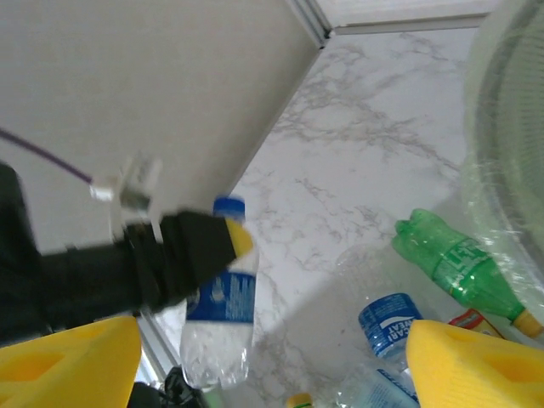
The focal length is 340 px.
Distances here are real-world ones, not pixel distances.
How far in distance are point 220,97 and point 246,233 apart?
0.506 m

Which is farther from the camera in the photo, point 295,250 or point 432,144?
point 295,250

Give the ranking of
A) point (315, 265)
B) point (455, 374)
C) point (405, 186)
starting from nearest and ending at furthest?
point (455, 374)
point (405, 186)
point (315, 265)

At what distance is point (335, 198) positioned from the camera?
0.530 meters

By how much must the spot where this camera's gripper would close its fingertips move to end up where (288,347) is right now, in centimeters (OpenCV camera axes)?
(2.3, 16.0, 37.3)

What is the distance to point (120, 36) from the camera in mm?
547

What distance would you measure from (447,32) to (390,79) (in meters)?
0.109

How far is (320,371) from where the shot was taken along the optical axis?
0.424m

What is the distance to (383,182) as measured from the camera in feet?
1.602

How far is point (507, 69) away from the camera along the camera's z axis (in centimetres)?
15.2

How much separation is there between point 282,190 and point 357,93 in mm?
222

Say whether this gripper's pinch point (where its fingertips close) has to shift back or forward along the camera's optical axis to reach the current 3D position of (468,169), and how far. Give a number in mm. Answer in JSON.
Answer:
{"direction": "forward", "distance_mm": 46}

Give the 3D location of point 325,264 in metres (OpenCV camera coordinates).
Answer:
(0.078, 0.085, 0.488)

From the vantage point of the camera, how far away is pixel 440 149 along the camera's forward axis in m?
0.457

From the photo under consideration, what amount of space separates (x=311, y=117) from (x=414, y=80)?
19.2cm

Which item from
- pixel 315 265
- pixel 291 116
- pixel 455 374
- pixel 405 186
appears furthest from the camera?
pixel 291 116

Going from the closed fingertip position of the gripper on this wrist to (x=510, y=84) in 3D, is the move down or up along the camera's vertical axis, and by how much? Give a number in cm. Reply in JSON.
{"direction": "up", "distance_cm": 9.2}

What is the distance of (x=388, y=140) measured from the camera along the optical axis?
51.6cm

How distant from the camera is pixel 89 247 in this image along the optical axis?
232 mm

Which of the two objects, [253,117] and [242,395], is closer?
[242,395]

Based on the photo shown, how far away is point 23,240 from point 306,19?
754 millimetres

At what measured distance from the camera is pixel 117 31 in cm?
54.2

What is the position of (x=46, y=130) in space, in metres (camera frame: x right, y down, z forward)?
(-0.357, -0.121, 0.524)

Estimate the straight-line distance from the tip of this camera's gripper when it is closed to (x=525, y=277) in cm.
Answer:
8.8

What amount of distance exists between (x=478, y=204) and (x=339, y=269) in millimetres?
351

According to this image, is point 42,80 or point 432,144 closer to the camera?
point 432,144

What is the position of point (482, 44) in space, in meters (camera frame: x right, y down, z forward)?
(0.098, -0.076, 0.155)
